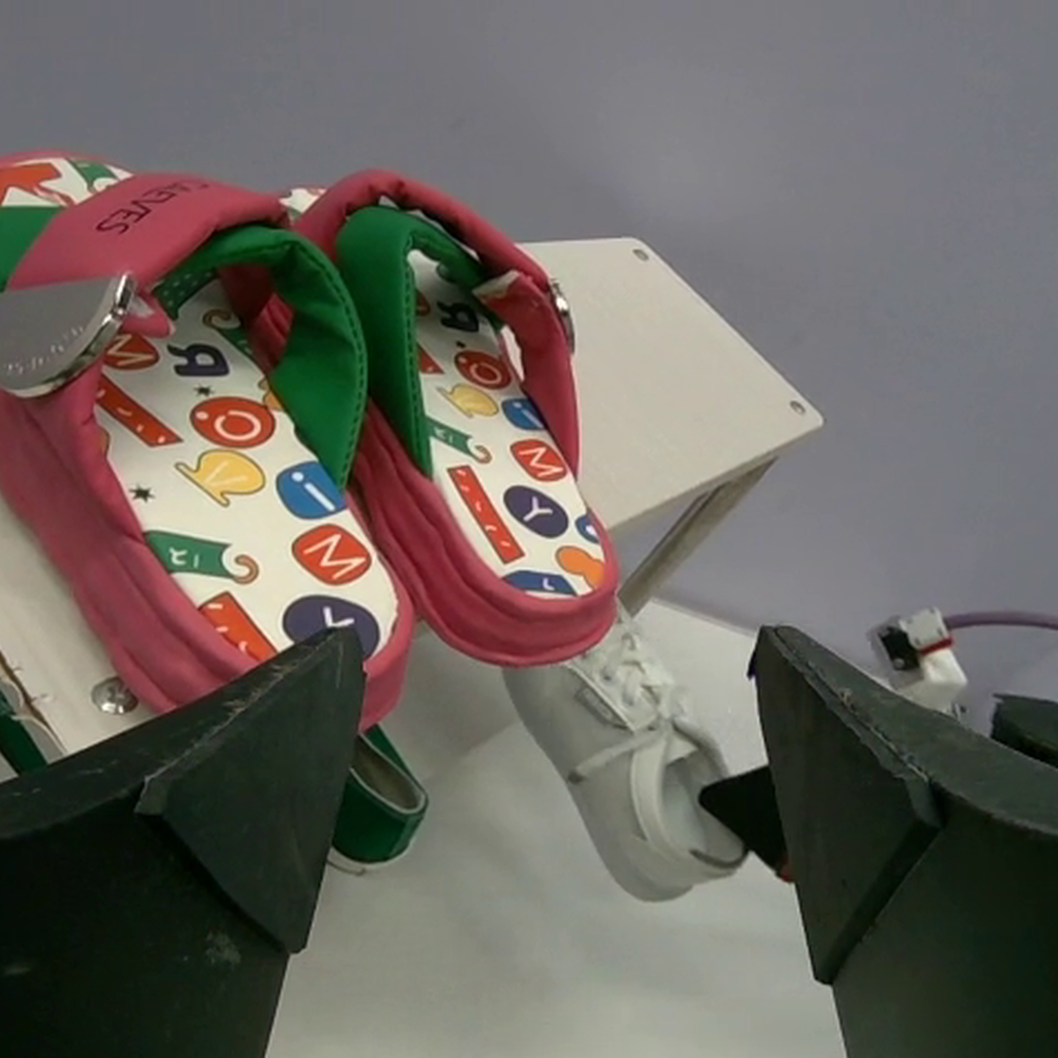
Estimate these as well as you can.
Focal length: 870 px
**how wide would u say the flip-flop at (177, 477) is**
roughly 11.2 centimetres

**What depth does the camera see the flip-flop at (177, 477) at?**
roughly 24.7 centimetres

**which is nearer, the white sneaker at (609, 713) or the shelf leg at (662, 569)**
the white sneaker

